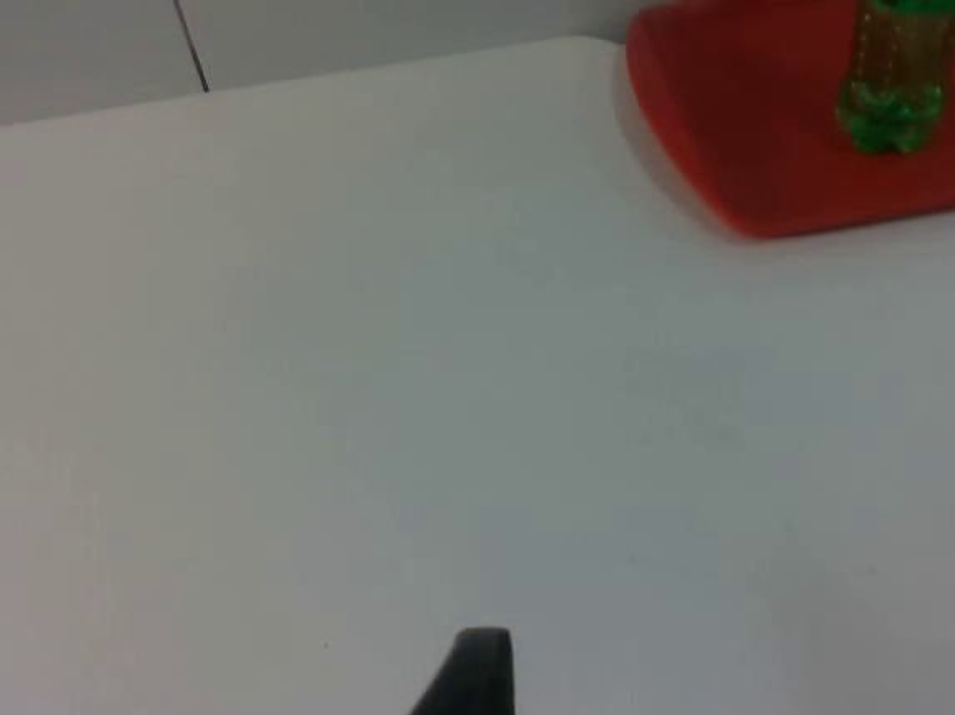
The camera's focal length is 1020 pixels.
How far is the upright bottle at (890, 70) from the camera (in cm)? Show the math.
Physical size ≈ 5.8 cm
Edge pixels: (850, 62), (946, 83)
Size in the image = √((946 − 850)² + (83 − 62)²) = 98 px
Depth = focal length × physical size / size in the image = 1020 × 5.8 / 98 = 60.4 cm
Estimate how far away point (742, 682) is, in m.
0.43
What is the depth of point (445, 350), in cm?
55.7
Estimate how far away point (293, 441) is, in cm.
51.9
